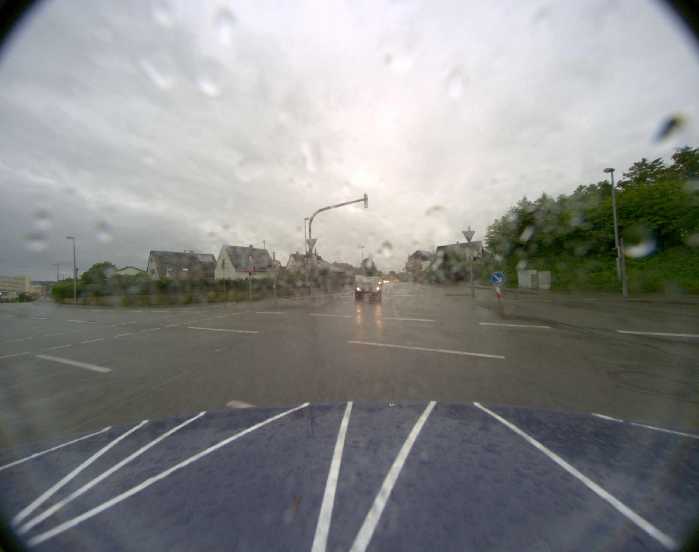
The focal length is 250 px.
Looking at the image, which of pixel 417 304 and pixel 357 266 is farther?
pixel 357 266

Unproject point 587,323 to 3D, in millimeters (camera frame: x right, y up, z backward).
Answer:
(7412, -1412, -7679)

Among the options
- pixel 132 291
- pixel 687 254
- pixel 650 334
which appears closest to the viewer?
pixel 650 334

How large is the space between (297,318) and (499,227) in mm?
28675

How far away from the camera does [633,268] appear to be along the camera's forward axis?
1589cm

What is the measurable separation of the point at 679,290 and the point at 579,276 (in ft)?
15.7

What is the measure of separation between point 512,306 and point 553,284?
13.0 m

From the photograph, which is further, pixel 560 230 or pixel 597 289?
pixel 560 230

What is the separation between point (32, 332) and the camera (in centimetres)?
1000

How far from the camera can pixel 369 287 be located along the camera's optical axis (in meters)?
15.9

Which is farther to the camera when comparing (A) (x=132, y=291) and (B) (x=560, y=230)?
(A) (x=132, y=291)

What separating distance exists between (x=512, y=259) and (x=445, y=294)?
15.9 metres

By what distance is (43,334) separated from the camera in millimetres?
9141

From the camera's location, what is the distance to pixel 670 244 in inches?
653

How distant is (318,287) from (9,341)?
20.7m

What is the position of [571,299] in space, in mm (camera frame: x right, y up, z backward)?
(12341, -1168, -13732)

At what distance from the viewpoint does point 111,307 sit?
2279cm

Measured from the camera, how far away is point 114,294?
2404 cm

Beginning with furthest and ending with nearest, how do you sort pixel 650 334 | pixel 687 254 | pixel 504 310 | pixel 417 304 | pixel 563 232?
pixel 563 232, pixel 687 254, pixel 417 304, pixel 504 310, pixel 650 334

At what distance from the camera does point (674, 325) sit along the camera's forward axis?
7088 millimetres

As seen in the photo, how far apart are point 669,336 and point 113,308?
3234 cm

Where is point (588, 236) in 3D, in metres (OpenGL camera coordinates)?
(18.81, 3.35, -19.46)

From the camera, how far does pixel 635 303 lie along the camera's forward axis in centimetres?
1175
